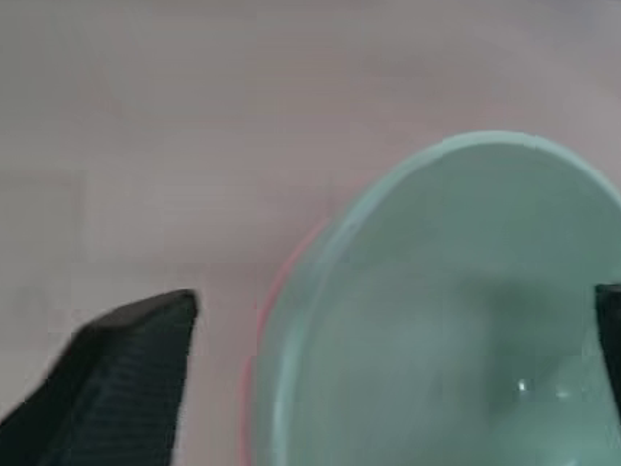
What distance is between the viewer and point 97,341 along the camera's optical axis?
7.4 centimetres

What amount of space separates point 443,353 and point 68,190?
0.445 feet

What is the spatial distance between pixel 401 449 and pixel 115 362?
115mm

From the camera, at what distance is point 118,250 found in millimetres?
197

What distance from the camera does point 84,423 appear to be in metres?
0.063

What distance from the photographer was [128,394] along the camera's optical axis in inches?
2.85

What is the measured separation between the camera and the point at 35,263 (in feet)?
0.628

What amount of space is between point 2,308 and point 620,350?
0.176 meters

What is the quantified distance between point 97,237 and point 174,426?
0.121 m

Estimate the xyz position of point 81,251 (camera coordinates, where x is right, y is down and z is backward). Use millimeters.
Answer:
(-76, 6, -195)

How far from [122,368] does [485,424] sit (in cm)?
13.3

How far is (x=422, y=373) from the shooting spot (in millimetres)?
170

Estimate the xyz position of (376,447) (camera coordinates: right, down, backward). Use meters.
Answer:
(0.019, 0.060, -0.159)

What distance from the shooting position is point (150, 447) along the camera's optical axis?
0.258ft

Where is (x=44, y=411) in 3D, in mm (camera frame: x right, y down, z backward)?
(-29, 20, -64)

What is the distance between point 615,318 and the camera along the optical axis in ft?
0.293

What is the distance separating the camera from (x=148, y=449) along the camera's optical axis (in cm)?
7.8
